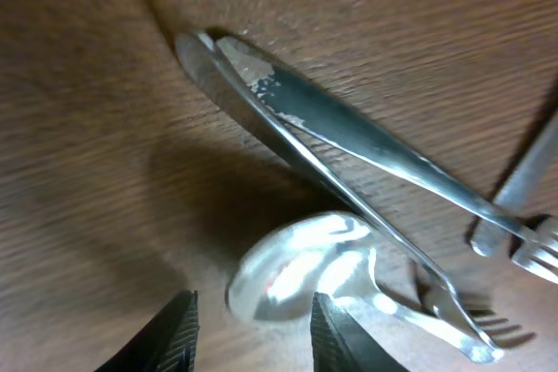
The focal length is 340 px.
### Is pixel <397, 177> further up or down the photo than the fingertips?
Pixel <397, 177> is further up in the photo.

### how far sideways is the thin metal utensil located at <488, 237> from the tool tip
It's 9.3 centimetres right.

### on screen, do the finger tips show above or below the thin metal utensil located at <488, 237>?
In the image, the finger tips are below the thin metal utensil located at <488, 237>.

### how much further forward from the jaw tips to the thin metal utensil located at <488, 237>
I'd say 3.9 centimetres.

